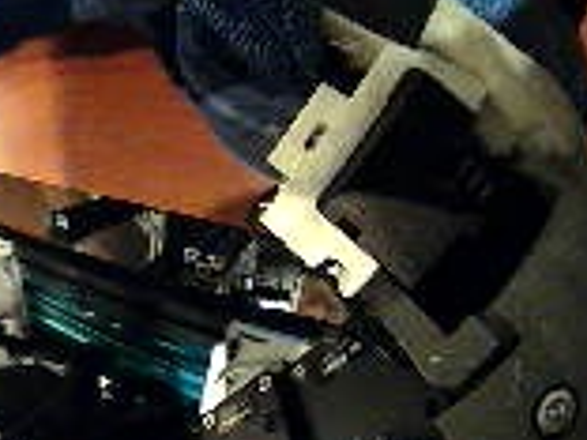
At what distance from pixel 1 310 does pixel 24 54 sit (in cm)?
39.0

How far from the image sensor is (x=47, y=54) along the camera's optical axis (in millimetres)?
161

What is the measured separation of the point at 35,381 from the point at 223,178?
51.0 cm

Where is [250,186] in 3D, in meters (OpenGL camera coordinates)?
(-0.027, 0.022, -0.186)

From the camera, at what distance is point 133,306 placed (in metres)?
0.28

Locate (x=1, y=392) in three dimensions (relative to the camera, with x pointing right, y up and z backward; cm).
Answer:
(-39.9, -27.8, -22.4)

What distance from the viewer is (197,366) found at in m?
0.30

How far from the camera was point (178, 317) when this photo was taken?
28.2cm

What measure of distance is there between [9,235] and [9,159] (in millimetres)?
201

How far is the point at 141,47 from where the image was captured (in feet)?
0.53

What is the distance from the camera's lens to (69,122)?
17.8 cm

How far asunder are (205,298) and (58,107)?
24.6 centimetres

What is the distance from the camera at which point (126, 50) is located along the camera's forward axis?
163 mm

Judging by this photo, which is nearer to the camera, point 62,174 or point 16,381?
point 62,174

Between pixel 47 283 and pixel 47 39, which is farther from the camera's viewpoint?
pixel 47 283

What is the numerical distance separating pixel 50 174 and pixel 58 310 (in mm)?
238

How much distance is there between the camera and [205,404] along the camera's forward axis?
0.30 meters

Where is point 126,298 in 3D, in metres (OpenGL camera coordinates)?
(-0.187, -0.096, -0.283)

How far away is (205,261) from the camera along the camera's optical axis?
31.6 cm

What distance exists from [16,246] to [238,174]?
37.2 cm
